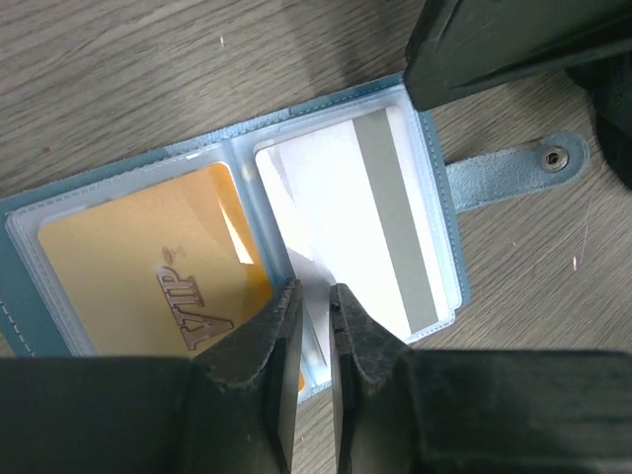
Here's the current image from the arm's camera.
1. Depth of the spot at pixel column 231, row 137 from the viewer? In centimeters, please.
13.7 cm.
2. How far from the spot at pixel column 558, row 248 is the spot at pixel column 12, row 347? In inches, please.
9.5 in.
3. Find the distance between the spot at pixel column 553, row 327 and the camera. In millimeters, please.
235 mm.
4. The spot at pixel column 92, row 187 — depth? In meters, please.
0.119 m.
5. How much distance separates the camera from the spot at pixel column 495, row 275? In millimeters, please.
207 mm.
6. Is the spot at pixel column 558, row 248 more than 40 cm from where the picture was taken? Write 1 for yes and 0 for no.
0
